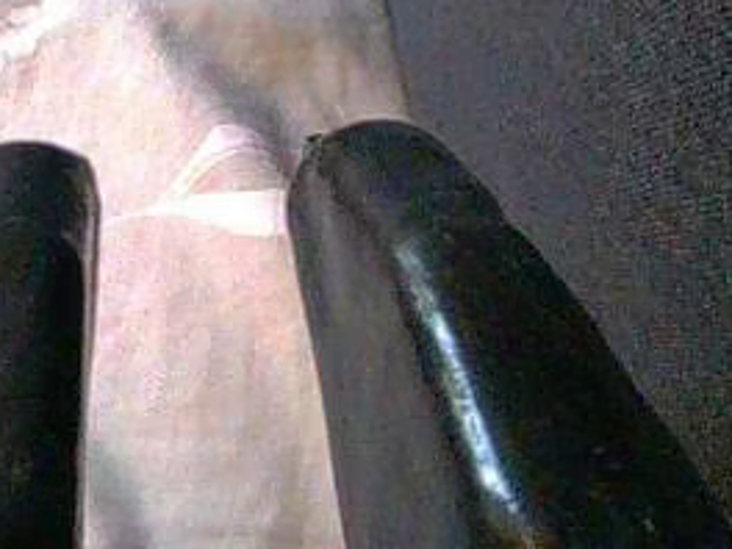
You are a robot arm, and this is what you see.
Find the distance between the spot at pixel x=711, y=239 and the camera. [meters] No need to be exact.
approx. 0.19 m
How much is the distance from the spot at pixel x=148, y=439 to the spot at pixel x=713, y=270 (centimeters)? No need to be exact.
approx. 17 cm
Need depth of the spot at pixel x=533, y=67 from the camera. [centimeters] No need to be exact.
approx. 26 cm
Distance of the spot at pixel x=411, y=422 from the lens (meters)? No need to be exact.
approx. 0.07 m
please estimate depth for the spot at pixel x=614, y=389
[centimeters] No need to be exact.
approx. 7 cm
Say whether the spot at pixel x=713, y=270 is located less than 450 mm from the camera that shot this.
yep
